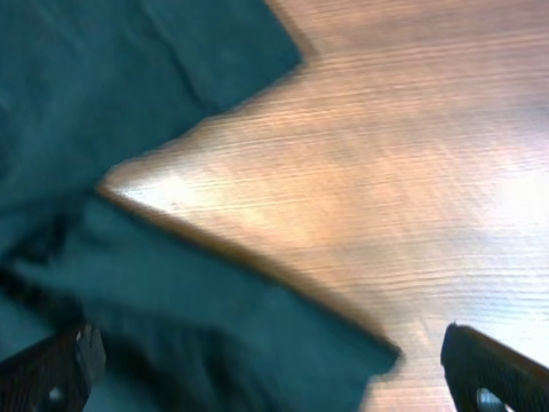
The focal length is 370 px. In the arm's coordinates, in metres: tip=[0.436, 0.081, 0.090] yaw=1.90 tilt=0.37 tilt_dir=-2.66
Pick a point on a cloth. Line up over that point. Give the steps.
Cloth: pixel (61, 84)
Going straight down, the gripper lands at: (284, 259)
Error right in the image ~ -0.120 m
Error up in the image ~ 0.093 m
Image right, in the arm's axes = (cos(yaw), sin(yaw)) = (cos(1.90), sin(1.90)) = (-0.323, 0.946)
Image up, in the arm's axes = (-sin(yaw), cos(yaw)) = (-0.946, -0.323)
Move = error right * image right + error up * image up = -0.120 * (-0.323, 0.946) + 0.093 * (-0.946, -0.323) = (-0.049, -0.144) m
Goal = tip + move = (0.436, 0.081) + (-0.049, -0.144) = (0.387, -0.063) m
Distance to move = sqrt((-0.049)**2 + (-0.144)**2) = 0.152 m
Lined up before the move (within 0.02 m)? 0.152 >= 0.02, so no
